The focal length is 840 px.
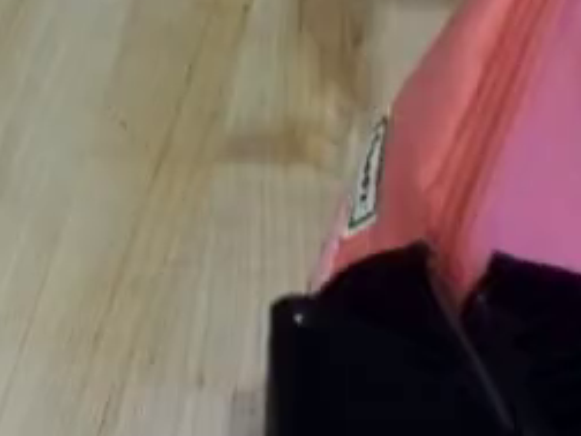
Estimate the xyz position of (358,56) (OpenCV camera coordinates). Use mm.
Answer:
(26, -62, 321)

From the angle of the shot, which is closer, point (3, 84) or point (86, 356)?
point (86, 356)

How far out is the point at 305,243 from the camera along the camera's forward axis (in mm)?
285

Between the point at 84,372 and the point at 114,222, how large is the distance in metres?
0.052

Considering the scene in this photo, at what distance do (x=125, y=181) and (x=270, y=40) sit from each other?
8.1 cm

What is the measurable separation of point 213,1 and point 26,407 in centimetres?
16.9

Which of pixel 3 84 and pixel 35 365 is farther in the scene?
pixel 3 84

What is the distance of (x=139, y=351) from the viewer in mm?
266

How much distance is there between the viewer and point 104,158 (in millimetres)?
296

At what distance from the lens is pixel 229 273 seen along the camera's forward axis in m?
0.280

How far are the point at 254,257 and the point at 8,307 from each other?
0.083m

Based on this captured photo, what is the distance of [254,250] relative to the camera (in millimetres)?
284

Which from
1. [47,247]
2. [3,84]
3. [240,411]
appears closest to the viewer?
[240,411]

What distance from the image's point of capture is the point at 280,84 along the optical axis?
0.313 meters

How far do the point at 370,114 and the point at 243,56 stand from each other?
0.176ft

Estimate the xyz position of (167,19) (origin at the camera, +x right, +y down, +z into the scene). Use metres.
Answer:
(-0.048, -0.077, 0.324)

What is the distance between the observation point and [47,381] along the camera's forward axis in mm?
261

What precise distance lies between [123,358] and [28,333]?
0.032 metres

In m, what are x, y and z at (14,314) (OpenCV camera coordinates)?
(-0.090, 0.031, 0.270)

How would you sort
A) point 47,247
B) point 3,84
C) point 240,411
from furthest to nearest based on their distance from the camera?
point 3,84 > point 47,247 > point 240,411

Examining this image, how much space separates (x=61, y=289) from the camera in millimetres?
274

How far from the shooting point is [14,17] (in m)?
0.322
